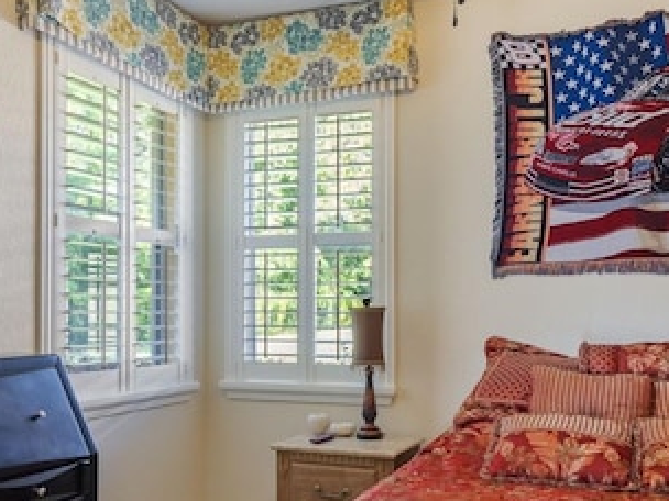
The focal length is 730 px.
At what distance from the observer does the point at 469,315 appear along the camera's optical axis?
11.3 ft

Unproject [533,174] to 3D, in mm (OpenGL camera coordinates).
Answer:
(930, 348, -3327)

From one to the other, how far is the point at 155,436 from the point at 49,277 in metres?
1.01

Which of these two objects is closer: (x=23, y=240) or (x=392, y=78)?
(x=23, y=240)

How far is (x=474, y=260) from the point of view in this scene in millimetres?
3449

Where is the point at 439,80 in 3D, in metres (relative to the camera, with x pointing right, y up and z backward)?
(0.53, 0.83, -3.62)

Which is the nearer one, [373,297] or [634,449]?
[634,449]

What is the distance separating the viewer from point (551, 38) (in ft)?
11.0

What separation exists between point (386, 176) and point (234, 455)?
5.61 feet

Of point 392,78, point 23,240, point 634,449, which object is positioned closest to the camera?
point 634,449

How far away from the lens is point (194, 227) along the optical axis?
406 cm

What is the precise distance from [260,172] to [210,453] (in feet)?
5.13

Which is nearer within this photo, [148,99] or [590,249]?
[590,249]

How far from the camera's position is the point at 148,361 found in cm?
370

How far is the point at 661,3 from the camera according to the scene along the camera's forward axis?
10.4 feet

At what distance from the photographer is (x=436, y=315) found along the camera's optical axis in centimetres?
352

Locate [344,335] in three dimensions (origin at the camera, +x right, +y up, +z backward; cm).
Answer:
(6, -44, -375)

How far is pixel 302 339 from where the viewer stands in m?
3.85

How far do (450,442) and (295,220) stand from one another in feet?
5.28

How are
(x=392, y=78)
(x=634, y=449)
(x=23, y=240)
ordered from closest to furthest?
1. (x=634, y=449)
2. (x=23, y=240)
3. (x=392, y=78)

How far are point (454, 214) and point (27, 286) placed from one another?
6.21 feet

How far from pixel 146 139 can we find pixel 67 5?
77 centimetres

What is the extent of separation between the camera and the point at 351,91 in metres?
3.73
